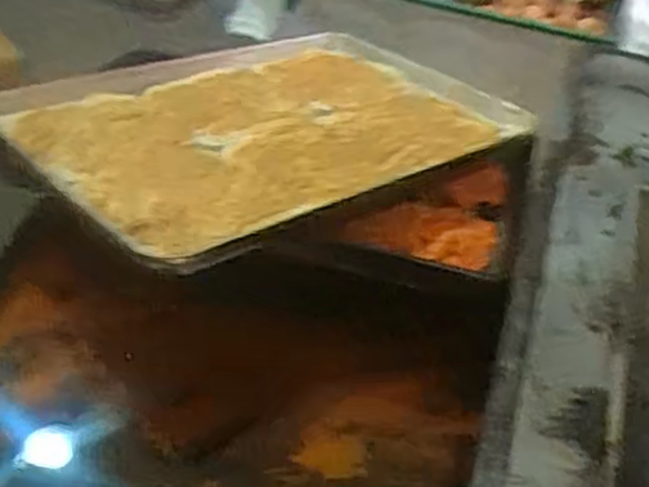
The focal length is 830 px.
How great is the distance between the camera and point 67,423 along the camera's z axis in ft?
2.523

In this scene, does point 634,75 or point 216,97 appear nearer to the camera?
point 634,75

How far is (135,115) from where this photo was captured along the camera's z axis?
99.4 cm

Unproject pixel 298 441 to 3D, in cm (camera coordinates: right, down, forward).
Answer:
(-2.5, 18.9, 79.5)

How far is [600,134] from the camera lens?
851mm

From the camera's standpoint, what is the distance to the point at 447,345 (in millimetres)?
859

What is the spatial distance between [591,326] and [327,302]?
1.060 feet

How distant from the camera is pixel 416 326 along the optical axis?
0.867 metres

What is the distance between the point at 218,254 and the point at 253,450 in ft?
0.645

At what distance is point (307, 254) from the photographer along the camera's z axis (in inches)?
34.63

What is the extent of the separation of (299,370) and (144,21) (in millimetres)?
1780

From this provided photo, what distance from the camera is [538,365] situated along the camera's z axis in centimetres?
61.1

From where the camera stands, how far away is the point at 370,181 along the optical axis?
0.934 m

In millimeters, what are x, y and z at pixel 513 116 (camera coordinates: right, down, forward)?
(251, -169, 1107)

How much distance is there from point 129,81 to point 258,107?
16.9 cm

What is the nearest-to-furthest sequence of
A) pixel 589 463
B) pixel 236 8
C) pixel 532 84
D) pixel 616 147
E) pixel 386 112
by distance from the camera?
pixel 589 463
pixel 616 147
pixel 386 112
pixel 532 84
pixel 236 8

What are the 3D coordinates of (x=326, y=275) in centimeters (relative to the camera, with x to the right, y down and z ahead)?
(0.2, 3.4, 88.1)

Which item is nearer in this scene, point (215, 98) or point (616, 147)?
point (616, 147)

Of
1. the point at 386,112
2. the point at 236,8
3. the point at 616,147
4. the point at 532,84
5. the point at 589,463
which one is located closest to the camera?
the point at 589,463

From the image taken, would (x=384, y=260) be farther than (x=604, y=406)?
Yes

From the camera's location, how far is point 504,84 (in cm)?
138.2

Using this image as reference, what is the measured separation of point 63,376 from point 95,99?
1.148 feet

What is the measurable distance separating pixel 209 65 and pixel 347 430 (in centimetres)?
54.5
